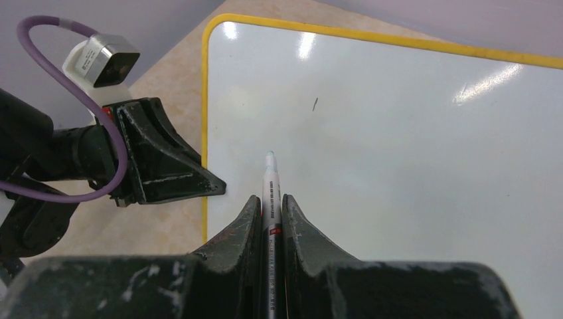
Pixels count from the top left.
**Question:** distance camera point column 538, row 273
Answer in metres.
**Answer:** ~0.202 metres

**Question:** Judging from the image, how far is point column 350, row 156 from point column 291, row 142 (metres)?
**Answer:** ~0.051 metres

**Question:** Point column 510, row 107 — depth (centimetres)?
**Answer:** ~17.2 centimetres

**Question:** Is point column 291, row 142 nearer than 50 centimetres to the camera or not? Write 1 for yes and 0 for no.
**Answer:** 1

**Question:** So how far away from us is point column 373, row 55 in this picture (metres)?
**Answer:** ~0.193 metres

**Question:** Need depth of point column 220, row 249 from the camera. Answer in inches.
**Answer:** ~3.2 inches

